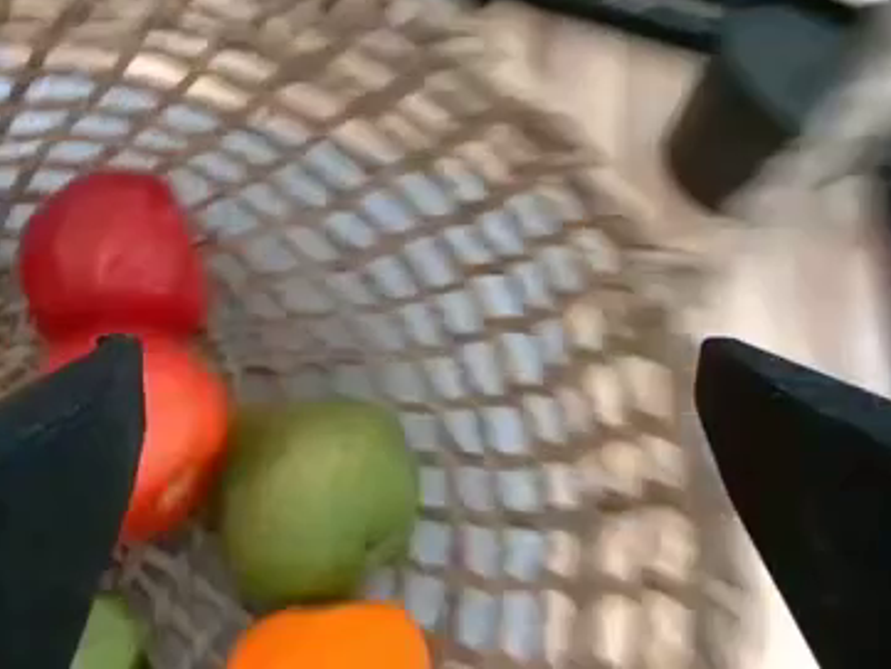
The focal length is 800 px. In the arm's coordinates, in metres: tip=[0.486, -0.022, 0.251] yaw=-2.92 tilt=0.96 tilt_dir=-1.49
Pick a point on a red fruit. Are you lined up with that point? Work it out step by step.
Red fruit: at (109, 262)
Going straight down, the gripper lands at: (284, 601)
Offset right in the image ≈ -0.074 m
Offset up in the image ≈ 0.108 m
Image right, in the arm's axes = (cos(yaw), sin(yaw)) = (cos(-2.92), sin(-2.92)) = (-0.976, -0.220)
Image up, in the arm's axes = (-sin(yaw), cos(yaw)) = (0.220, -0.976)
Move = offset right × image right + offset up × image up = -0.074 × (-0.976, -0.220) + 0.108 × (0.220, -0.976) = (0.096, -0.089) m
New position = tip + move = (0.486, -0.022) + (0.096, -0.089) = (0.582, -0.111) m
Length of the move = √(0.096² + (-0.089)²) = 0.131 m
Lined up (within 0.02 m)? 0.131 ≥ 0.02, so no
